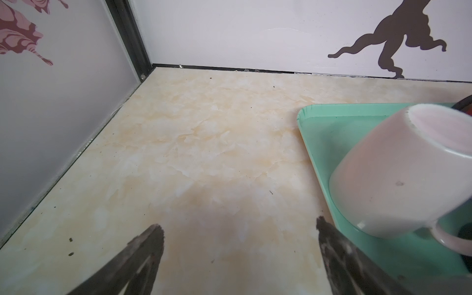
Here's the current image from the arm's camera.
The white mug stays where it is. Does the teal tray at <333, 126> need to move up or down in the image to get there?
down
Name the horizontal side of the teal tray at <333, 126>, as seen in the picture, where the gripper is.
left
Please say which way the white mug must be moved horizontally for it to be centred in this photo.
left
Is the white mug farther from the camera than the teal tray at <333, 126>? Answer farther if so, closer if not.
closer
